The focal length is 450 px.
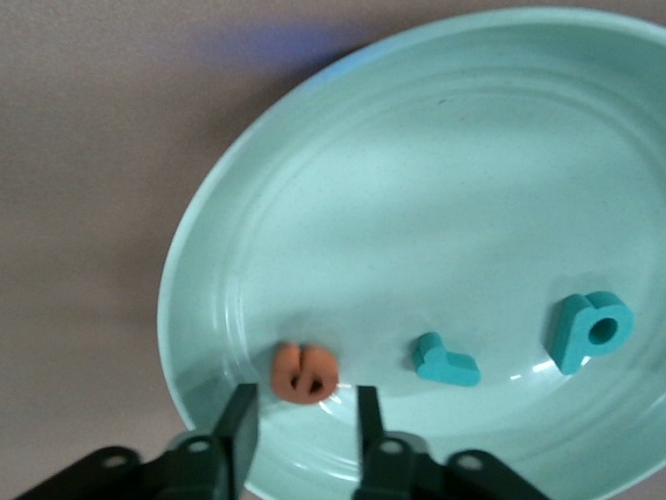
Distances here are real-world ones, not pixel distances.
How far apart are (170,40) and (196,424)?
4.71 inches

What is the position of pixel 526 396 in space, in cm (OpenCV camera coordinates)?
(7.9, 6.0, 18.3)

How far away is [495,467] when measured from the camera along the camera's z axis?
106 mm

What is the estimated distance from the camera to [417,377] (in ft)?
0.582

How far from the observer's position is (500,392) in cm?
18.2

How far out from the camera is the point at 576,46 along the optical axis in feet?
0.359

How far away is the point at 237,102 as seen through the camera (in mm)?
131

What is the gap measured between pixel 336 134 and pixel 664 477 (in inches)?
9.28

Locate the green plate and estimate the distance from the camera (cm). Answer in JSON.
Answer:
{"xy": [453, 142], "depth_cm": 13.4}

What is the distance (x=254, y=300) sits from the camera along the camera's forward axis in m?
0.156

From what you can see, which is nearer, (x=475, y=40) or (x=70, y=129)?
(x=475, y=40)

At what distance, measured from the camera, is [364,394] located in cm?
14.9

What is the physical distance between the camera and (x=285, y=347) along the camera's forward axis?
165 millimetres

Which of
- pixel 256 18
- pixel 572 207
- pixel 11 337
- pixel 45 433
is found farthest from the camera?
pixel 45 433

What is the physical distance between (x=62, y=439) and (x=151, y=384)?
52 millimetres

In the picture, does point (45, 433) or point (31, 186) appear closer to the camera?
point (31, 186)

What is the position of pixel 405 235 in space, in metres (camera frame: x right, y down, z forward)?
(0.024, -0.005, 0.148)

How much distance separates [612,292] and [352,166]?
0.349ft
